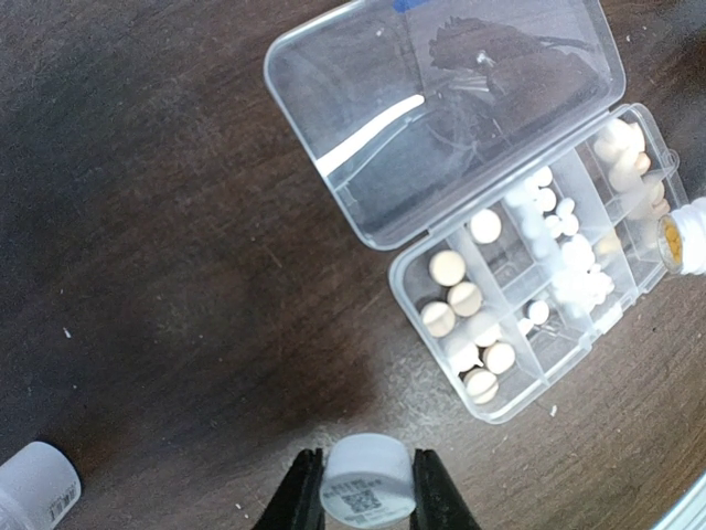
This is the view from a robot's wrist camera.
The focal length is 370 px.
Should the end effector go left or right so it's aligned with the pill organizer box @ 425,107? Should be right.
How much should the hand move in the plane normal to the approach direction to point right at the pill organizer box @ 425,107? Move 0.020 m to the right and 0.091 m up.
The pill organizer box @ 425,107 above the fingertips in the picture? Yes.
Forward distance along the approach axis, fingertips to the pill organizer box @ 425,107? I'd say 0.069 m.
